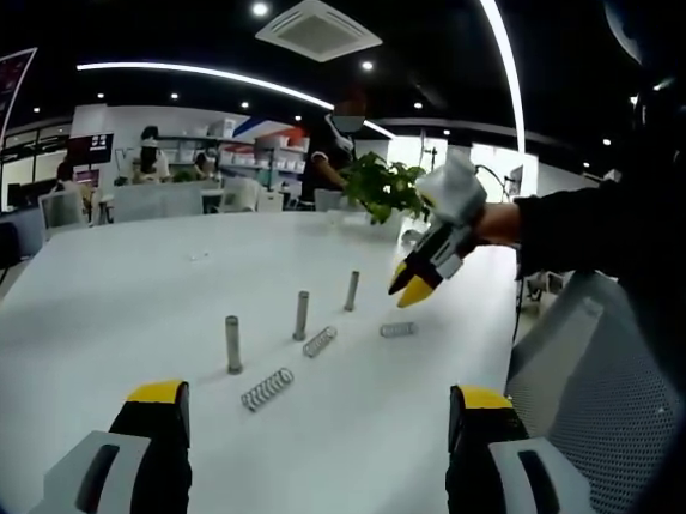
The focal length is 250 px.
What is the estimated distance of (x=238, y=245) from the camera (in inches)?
24.59

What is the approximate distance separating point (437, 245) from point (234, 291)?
12.06 inches

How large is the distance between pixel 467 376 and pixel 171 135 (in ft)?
15.682

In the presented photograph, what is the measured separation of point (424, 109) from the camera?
392.5 centimetres

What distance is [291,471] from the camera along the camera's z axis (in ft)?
0.393

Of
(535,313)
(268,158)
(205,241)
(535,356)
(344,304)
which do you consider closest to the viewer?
(535,356)

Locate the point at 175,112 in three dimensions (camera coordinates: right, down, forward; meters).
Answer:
(-2.825, -2.570, 3.135)

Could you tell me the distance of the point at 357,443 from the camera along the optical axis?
0.497ft

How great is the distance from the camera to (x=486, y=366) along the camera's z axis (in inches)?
10.31

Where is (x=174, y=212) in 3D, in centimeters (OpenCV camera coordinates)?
(-80.8, -22.5, 101.4)

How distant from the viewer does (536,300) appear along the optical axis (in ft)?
9.362

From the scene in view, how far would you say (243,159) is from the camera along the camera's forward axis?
4.113m

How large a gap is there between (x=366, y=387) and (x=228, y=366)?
135mm

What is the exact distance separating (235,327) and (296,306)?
165 millimetres

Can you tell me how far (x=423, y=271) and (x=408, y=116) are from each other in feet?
16.407

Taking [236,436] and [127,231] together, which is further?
[127,231]

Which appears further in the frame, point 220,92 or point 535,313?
point 220,92

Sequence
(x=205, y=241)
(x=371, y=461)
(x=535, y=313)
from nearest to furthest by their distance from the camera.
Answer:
(x=371, y=461) < (x=205, y=241) < (x=535, y=313)

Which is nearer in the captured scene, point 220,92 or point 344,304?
point 344,304

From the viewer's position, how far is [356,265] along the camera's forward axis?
0.592 meters

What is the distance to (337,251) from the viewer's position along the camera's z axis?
0.695 meters

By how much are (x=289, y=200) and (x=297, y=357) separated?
13.009 feet

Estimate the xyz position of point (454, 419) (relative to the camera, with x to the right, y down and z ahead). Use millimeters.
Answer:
(46, 64, 78)
